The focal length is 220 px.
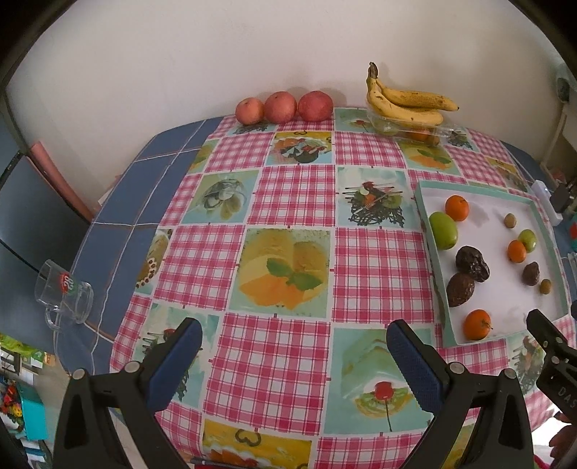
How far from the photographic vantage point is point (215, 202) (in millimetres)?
352

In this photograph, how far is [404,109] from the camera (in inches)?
13.29

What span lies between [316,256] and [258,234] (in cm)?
8.5

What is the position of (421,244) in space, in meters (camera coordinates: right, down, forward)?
(0.176, 0.010, 0.258)

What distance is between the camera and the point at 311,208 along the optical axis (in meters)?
0.32

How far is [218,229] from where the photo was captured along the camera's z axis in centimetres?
31.6

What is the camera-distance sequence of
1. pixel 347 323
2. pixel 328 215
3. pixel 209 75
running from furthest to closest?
pixel 209 75 → pixel 328 215 → pixel 347 323

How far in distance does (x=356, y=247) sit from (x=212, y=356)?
0.712ft

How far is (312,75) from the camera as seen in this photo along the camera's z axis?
0.44m

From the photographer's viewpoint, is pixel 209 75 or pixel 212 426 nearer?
pixel 212 426

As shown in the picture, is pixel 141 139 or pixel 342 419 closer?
pixel 342 419

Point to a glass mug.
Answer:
(66,294)

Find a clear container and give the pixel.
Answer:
(408, 128)

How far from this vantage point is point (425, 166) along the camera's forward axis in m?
0.33

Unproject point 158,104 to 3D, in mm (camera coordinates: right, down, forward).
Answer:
(-403, -418, 522)

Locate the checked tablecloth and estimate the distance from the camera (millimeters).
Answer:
[289, 253], 279 millimeters

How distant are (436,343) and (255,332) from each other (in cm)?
20.8

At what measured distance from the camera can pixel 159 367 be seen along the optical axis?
2.37 inches

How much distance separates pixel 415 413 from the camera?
142 mm

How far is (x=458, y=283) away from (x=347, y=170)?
9.39 inches
